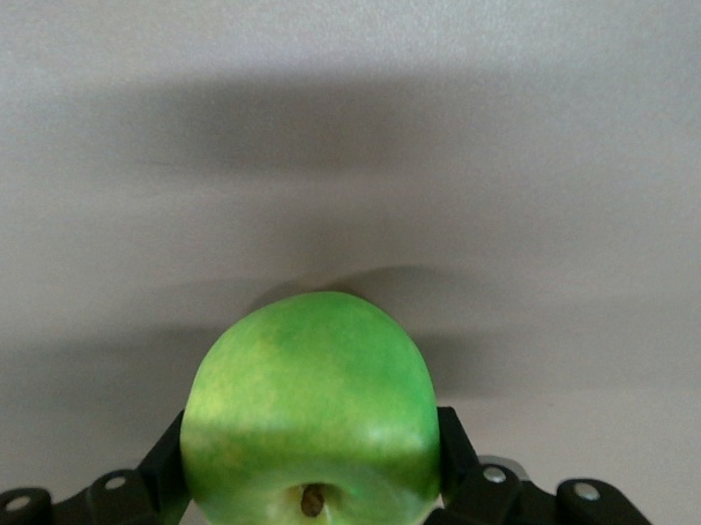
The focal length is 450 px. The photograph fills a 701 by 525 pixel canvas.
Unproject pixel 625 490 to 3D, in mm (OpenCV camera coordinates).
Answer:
(122, 101, 198)

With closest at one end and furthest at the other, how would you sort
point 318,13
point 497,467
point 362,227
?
point 497,467
point 318,13
point 362,227

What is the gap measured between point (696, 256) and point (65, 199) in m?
0.223

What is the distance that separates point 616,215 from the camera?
0.149m

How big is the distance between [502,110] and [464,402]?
0.375ft

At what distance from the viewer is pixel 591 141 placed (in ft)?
0.461

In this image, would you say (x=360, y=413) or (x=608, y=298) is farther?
(x=608, y=298)

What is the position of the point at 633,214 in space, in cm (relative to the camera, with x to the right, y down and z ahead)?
(9.5, -1.6, 14.9)

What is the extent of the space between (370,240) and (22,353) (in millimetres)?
156

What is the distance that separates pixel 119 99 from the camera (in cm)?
14.4

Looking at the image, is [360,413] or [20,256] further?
[20,256]

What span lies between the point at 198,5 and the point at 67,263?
10.7cm

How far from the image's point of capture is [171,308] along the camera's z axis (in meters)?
0.174

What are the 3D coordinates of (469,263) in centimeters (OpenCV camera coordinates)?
(4.2, 0.0, 16.0)

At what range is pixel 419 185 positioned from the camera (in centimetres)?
14.9

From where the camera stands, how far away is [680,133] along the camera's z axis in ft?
0.452

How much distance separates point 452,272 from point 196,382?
9.3 cm

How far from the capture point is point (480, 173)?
0.147 meters

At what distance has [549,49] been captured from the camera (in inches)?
5.14

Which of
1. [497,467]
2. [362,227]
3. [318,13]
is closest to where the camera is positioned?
[497,467]

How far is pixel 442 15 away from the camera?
129 mm

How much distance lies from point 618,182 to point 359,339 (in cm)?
9.9

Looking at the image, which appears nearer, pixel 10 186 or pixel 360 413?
pixel 360 413
